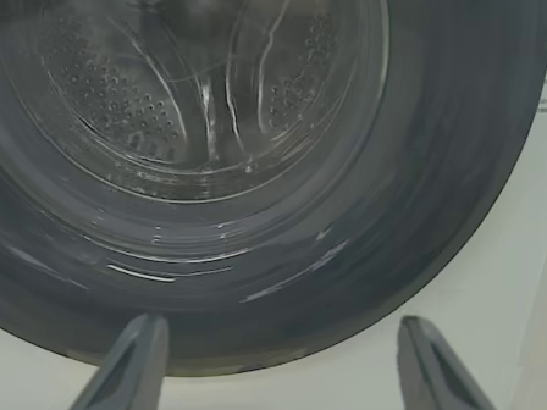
Measure the straight-line distance from point column 322, row 255 to point column 94, row 306.
[A] 17.7 centimetres
[B] 31.4 centimetres
[C] 55.7 centimetres

A

What depth would a depth sensor at the camera report for point column 480, row 192?
[A] 19.5 centimetres
[B] 40.6 centimetres

B

Find the distance between point column 440, row 110 and the camera.
[A] 26.5 centimetres
[B] 59.2 centimetres
[C] 17.8 centimetres
[D] 39.6 centimetres

D

does point column 94, row 306 exceed 100 centimetres in distance from the camera
[A] No
[B] Yes

A

What's the 3D distance point column 243, row 295 to point column 440, row 110?
[A] 11.4 centimetres
[B] 6.6 centimetres
[C] 19.4 centimetres

C

